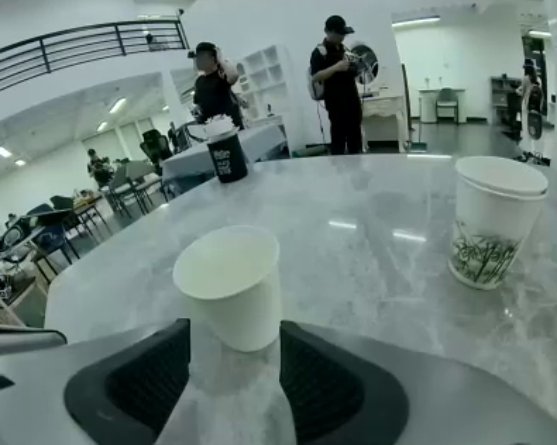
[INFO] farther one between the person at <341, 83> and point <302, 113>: point <302, 113>
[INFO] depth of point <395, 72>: 8.1 ft
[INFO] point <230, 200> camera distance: 1.4 ft
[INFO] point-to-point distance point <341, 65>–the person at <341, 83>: 0.6 ft
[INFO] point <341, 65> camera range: 5.2 ft
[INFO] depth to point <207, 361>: 0.5 ft
